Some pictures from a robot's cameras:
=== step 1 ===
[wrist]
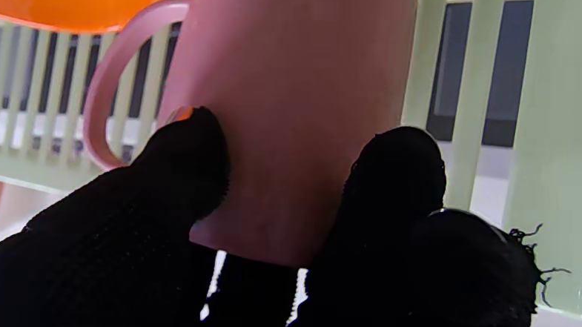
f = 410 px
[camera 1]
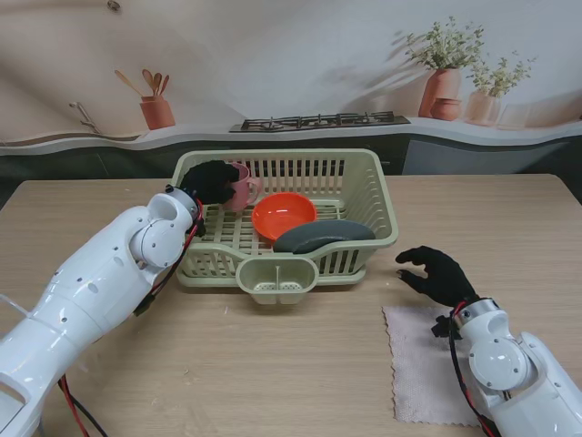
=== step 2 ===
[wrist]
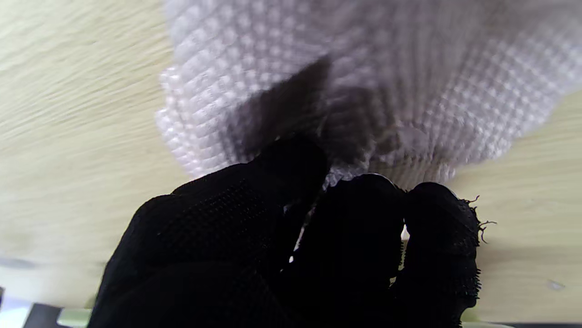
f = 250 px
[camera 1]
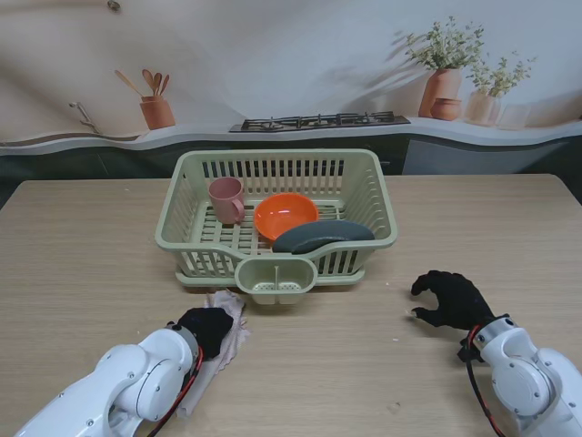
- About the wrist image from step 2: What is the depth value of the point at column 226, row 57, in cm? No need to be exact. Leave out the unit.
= 8
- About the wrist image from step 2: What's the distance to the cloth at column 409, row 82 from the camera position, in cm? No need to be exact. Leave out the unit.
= 8
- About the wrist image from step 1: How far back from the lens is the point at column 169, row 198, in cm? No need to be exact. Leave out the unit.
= 8
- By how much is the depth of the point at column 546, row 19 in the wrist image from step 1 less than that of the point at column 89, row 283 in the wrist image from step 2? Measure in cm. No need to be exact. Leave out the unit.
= 26
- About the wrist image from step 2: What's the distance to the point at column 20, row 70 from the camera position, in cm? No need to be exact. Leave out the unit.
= 9
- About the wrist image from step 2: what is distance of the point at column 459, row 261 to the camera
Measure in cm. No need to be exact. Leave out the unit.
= 9
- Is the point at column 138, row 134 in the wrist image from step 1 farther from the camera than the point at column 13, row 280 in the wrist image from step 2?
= No.
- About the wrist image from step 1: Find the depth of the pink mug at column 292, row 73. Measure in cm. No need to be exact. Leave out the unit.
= 11
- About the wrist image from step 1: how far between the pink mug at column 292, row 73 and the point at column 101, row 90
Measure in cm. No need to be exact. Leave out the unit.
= 8
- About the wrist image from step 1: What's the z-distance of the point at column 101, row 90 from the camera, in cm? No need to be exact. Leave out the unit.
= 15
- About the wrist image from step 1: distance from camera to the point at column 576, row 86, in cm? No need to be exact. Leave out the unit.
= 16
